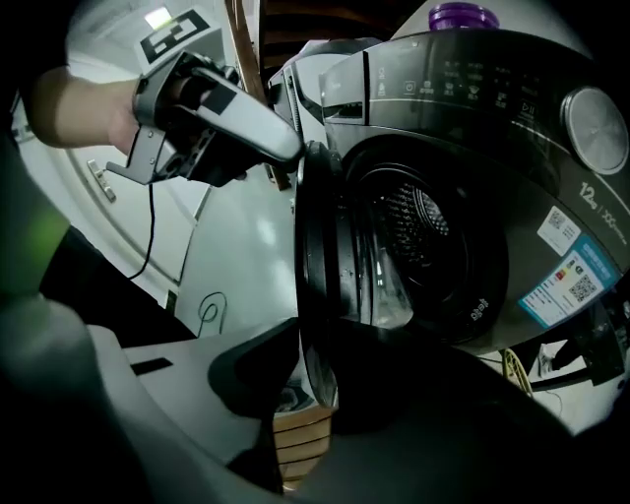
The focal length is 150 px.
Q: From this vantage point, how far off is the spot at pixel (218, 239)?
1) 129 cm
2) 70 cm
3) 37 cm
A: 1
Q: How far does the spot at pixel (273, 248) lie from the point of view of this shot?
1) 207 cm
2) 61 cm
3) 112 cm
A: 3
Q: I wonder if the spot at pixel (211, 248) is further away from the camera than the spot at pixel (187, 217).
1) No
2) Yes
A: 1
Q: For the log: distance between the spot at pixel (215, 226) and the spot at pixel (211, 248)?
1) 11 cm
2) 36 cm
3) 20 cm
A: 2
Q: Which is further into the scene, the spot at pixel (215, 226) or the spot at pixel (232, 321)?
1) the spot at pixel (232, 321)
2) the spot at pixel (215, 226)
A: 2
